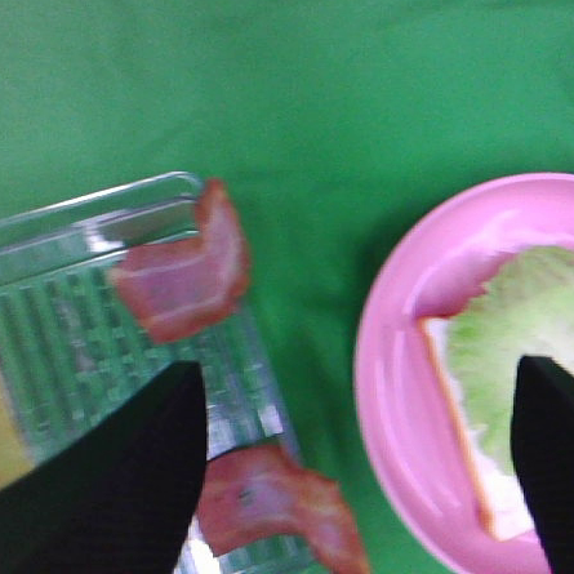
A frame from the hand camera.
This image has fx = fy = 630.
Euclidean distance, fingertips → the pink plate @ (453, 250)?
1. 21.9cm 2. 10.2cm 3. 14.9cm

1. 21.9cm

